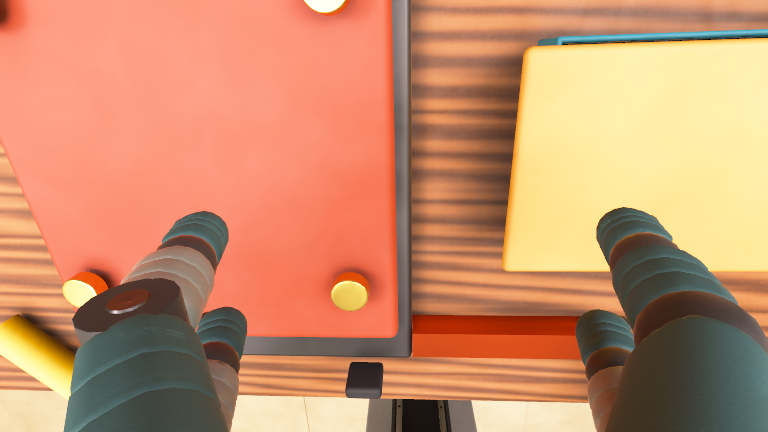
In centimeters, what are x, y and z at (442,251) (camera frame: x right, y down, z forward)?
(4.3, 2.6, 27.0)

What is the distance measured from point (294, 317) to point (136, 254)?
0.371 feet

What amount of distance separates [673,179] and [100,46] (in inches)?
12.15

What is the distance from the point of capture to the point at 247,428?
1612mm

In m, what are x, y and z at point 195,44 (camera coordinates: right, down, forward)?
(-0.099, -0.090, 0.195)

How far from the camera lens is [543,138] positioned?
18.7 centimetres

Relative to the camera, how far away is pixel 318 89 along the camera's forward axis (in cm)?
20.1

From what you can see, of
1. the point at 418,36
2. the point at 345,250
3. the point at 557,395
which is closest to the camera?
the point at 418,36

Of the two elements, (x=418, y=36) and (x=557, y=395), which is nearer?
(x=418, y=36)

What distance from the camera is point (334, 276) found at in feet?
0.813

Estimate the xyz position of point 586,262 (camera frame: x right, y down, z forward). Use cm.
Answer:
(11.6, 2.7, 21.3)

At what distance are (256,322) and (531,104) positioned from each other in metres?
0.226

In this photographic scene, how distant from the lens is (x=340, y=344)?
28.9cm

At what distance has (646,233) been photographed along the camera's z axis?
9.5cm

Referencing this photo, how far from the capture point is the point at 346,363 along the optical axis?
1.040ft

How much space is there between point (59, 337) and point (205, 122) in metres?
0.265

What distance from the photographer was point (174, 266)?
85mm

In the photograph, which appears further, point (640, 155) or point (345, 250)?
point (345, 250)

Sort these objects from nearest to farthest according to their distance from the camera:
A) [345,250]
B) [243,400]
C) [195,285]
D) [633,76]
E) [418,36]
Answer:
[195,285]
[633,76]
[418,36]
[345,250]
[243,400]

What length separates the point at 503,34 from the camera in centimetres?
21.4

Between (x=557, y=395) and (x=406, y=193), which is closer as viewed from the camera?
(x=406, y=193)

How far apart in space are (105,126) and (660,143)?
11.84 inches
